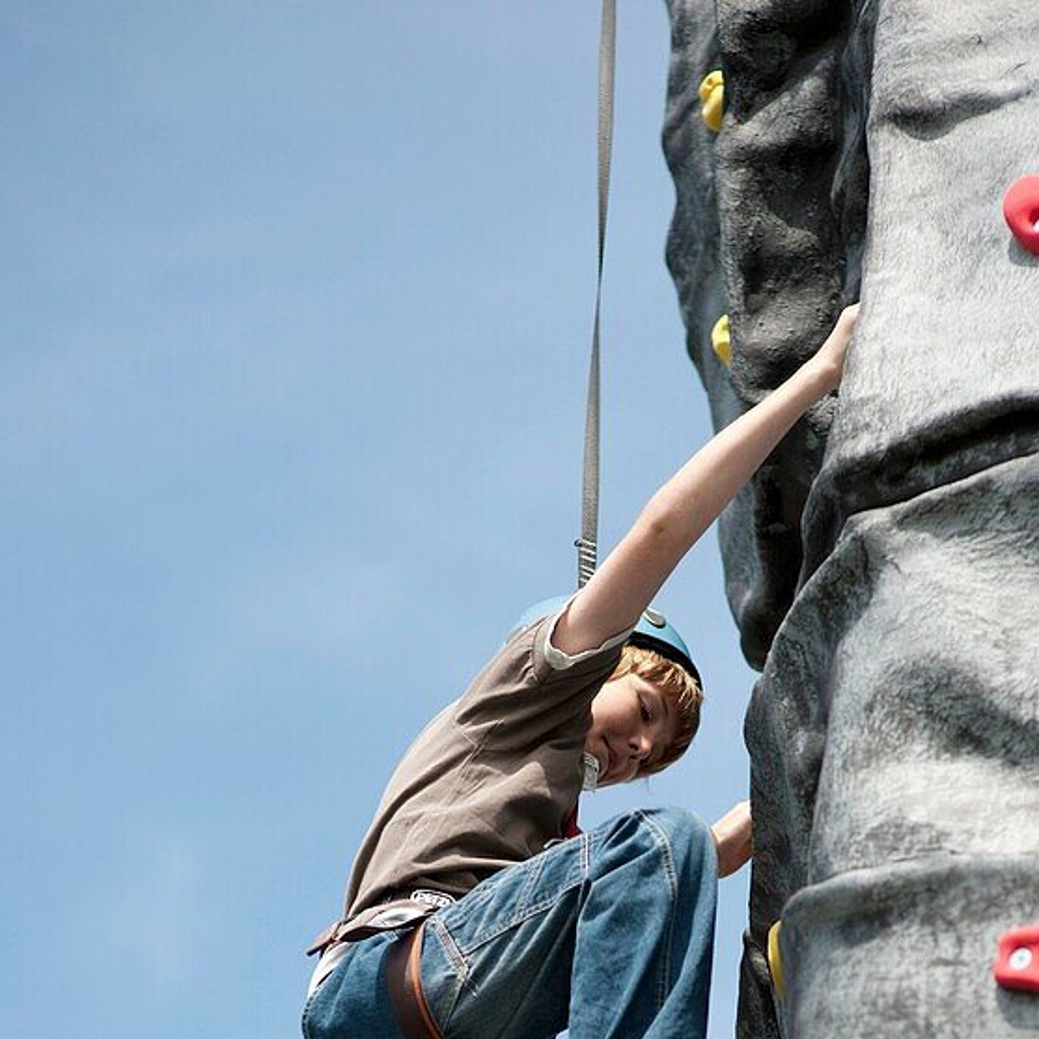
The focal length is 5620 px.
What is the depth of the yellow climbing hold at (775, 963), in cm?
933.2
